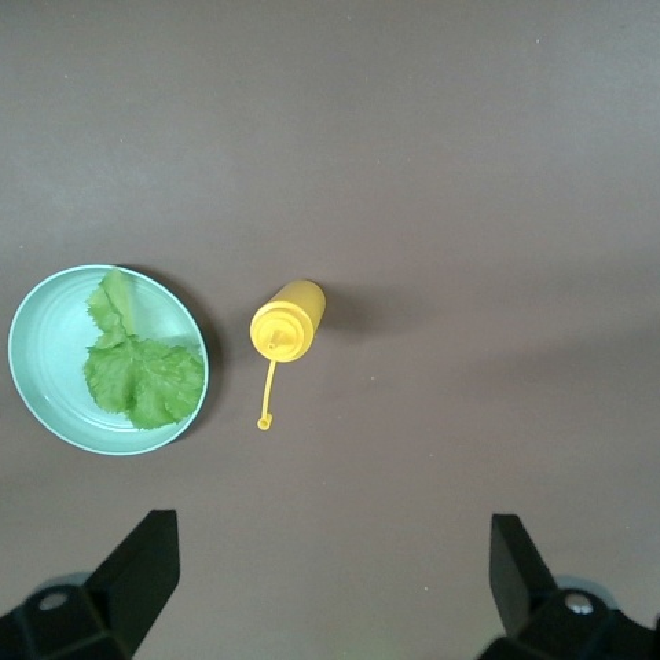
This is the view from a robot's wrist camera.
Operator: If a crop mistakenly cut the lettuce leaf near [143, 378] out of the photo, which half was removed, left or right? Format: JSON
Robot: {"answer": "left"}
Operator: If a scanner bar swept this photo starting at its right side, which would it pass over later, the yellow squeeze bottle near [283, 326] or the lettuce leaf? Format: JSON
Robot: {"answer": "the lettuce leaf"}
